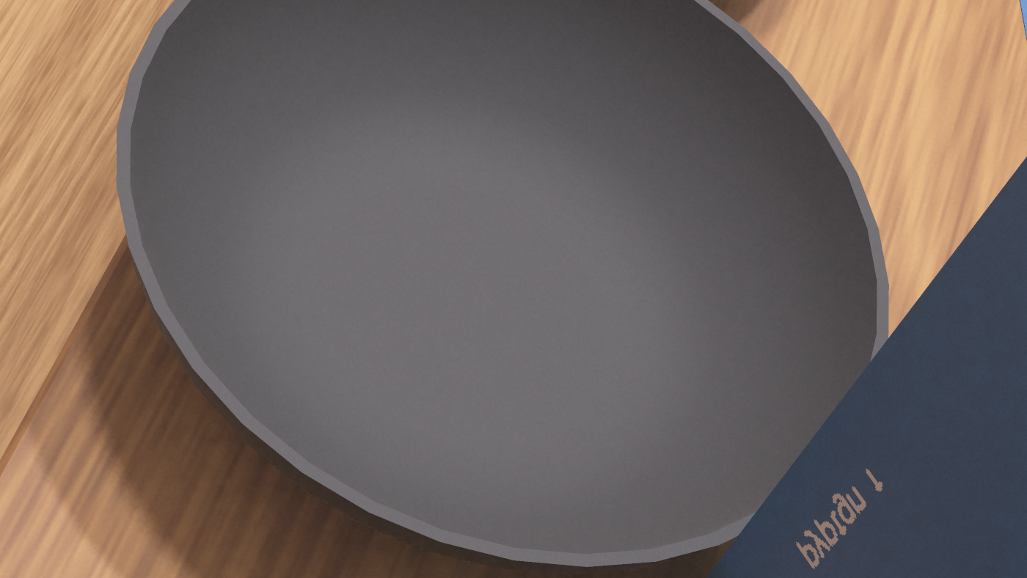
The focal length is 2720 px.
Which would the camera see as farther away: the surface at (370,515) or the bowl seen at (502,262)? The bowl seen at (502,262) is the more distant one.
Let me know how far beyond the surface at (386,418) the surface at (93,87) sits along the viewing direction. That's about 86.6 cm.
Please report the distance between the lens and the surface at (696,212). Looks like 67.0 cm.
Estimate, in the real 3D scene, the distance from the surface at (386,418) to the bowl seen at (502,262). Close to 5.7 cm.
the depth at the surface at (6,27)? Around 149.1 cm.
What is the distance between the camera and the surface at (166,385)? About 61.2 cm from the camera.
